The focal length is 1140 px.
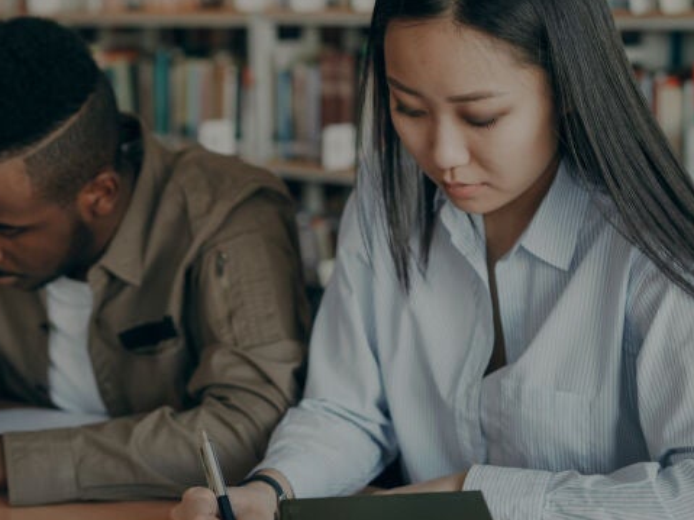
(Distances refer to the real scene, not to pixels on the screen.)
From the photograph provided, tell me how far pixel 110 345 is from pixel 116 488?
11.3 inches

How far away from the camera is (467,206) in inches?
45.9

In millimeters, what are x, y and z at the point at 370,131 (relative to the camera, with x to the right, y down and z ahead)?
(27, -149, 1317)

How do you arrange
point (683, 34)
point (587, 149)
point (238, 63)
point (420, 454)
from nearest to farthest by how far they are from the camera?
point (587, 149) < point (420, 454) < point (683, 34) < point (238, 63)

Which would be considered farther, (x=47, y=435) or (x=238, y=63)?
(x=238, y=63)

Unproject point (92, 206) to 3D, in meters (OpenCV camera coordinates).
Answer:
(-0.33, -0.07, 1.46)

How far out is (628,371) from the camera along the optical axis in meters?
1.19

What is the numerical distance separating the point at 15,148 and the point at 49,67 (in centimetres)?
11

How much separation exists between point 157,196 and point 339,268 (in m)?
0.31

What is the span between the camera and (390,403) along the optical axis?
1332 mm

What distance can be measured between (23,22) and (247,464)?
2.04 feet

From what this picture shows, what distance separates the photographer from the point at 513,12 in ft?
3.54

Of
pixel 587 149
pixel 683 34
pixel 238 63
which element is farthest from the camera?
pixel 238 63

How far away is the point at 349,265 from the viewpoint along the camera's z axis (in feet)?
4.42

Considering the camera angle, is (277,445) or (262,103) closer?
(277,445)

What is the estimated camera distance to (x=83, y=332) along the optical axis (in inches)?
61.6

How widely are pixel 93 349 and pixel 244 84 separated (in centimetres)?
177

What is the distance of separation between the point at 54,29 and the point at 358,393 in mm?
603

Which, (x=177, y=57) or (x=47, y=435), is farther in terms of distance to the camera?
(x=177, y=57)

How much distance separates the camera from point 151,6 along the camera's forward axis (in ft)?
10.9

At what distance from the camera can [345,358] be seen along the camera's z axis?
1.33 metres

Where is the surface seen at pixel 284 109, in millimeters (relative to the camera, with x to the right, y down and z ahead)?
(-171, -413, 3121)

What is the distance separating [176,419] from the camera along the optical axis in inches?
52.2
